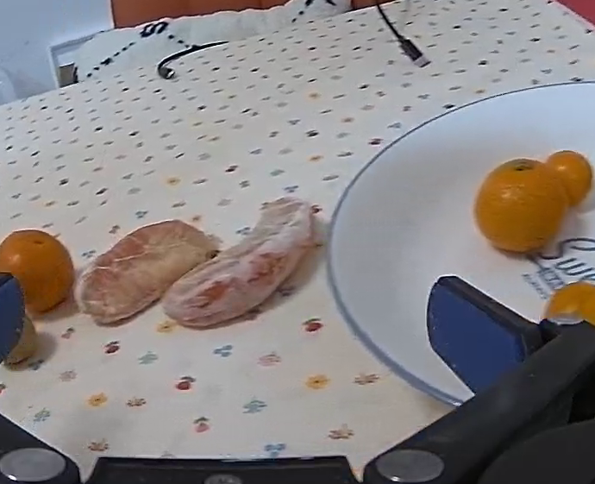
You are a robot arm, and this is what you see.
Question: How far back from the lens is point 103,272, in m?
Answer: 0.292 metres

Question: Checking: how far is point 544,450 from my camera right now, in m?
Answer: 0.063 metres

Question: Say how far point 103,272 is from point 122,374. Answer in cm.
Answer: 5.5 centimetres

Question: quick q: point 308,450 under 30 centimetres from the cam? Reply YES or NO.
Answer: YES

